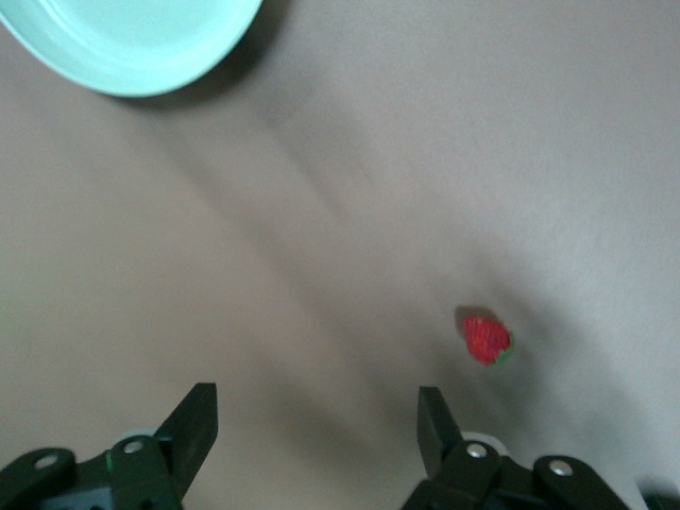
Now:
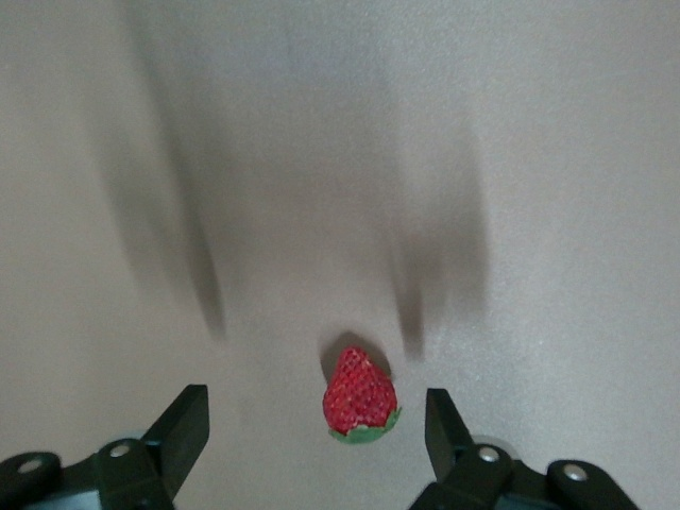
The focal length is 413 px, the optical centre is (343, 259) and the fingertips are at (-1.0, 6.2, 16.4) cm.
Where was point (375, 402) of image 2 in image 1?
[499, 337]
